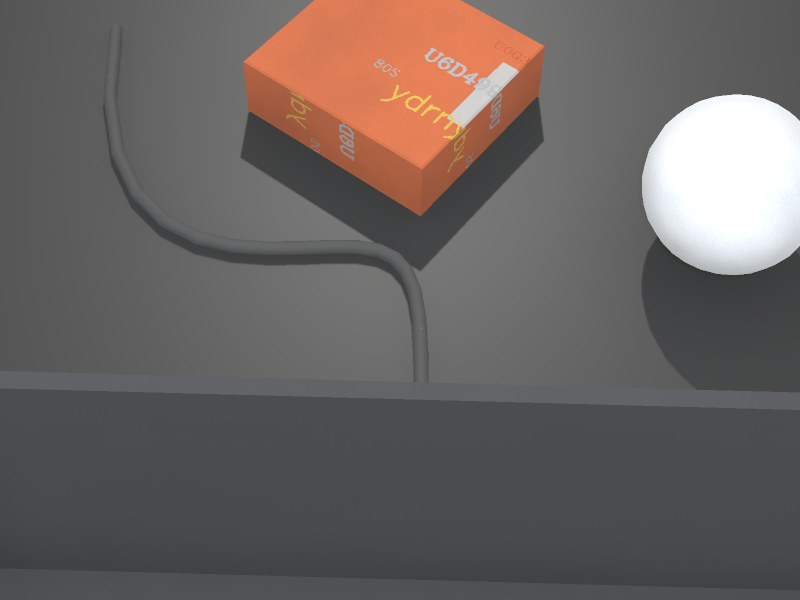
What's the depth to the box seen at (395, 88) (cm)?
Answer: Maybe 58.0 centimeters.
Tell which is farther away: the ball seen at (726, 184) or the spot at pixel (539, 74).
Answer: The spot at pixel (539, 74) is further away.
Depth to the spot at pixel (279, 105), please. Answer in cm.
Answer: 59.3 centimeters or so.
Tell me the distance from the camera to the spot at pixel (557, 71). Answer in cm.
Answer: 62.7 centimeters, roughly.
